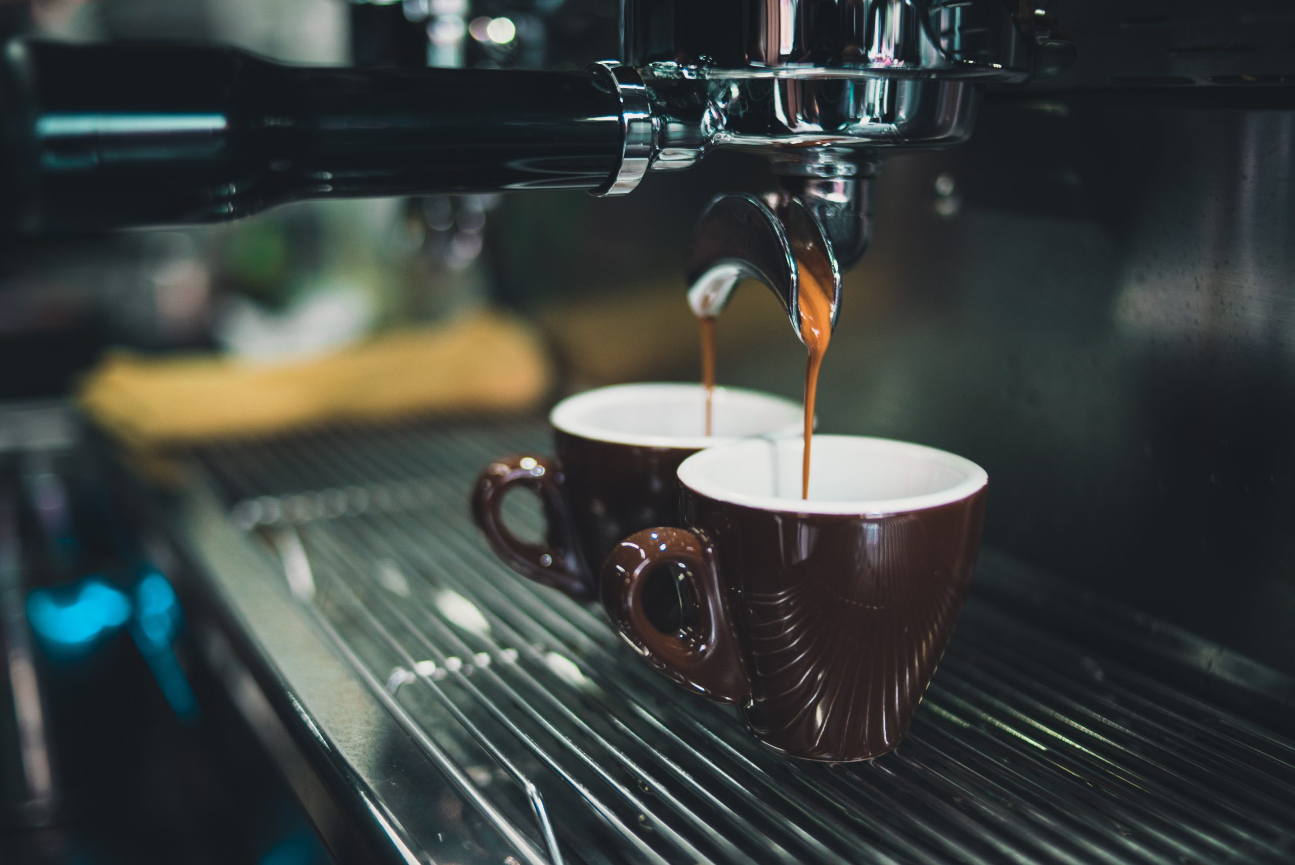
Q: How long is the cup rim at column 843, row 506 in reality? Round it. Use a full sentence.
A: The real-world length of the cup rim at column 843, row 506 comes to approximately 7 centimeters.
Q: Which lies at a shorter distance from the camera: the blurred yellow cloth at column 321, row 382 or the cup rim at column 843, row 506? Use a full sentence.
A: Of the blurred yellow cloth at column 321, row 382 and the cup rim at column 843, row 506, the lower depth value goes to the cup rim.
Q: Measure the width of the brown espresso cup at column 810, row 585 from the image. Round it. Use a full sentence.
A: The brown espresso cup at column 810, row 585 is approximately 7 centimeters in width.
